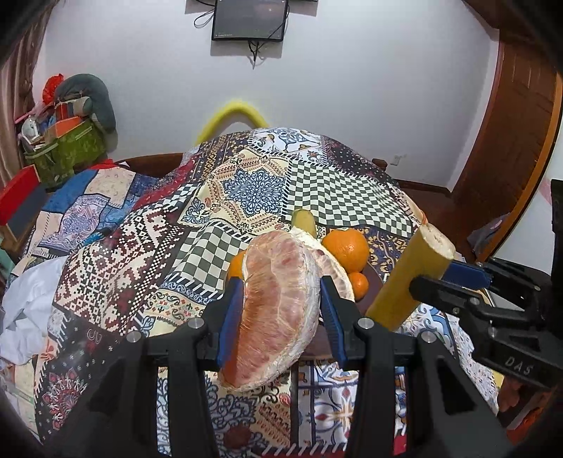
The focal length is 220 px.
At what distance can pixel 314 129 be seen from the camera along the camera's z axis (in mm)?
1331

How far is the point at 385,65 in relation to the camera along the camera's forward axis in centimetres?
100.3

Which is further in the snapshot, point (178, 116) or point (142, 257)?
point (178, 116)

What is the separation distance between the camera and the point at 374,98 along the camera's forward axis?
3.886 ft

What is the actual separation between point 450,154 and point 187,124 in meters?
2.24

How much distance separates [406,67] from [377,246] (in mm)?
1492

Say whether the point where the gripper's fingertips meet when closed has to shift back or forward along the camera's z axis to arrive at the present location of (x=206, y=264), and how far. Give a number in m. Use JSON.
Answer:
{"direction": "forward", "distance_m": 0.116}

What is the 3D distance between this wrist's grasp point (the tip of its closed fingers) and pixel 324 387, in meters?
0.13

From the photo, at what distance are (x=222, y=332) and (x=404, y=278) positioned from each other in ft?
0.40

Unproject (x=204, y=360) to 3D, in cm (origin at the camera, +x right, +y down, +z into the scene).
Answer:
(-2.7, 4.6, 6.1)

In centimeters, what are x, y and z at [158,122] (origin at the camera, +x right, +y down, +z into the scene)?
(-80.4, -67.9, 111.7)

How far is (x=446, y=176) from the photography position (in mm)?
1714

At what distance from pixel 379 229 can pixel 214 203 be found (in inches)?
11.64

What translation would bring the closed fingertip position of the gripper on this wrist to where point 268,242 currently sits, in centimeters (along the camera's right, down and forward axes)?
(-0.8, -2.5, 0.2)

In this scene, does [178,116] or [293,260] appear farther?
[178,116]

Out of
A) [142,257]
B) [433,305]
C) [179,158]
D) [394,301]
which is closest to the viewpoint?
[433,305]

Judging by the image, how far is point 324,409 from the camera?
0.15m

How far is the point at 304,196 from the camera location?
413 mm

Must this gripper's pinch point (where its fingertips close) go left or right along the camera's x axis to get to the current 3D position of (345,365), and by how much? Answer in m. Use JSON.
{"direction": "right", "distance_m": 0.023}

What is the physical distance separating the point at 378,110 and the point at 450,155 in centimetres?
99.4

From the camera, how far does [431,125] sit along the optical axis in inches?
51.96

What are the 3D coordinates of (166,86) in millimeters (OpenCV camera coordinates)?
(-703, -852, 970)

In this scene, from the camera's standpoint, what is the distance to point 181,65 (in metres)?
0.90

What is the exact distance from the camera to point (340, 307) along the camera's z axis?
0.289 feet

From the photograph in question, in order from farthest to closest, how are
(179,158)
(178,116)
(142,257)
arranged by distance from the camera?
1. (178,116)
2. (179,158)
3. (142,257)

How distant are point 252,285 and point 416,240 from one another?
0.11m

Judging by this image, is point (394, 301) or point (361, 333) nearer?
point (361, 333)
